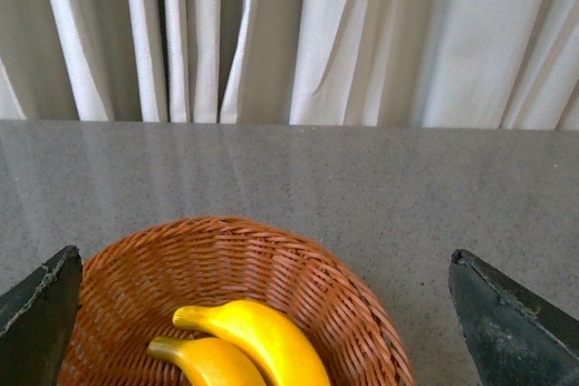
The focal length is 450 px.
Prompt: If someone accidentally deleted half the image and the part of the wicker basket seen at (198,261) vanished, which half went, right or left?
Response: left

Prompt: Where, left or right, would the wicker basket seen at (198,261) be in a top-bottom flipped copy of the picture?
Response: left

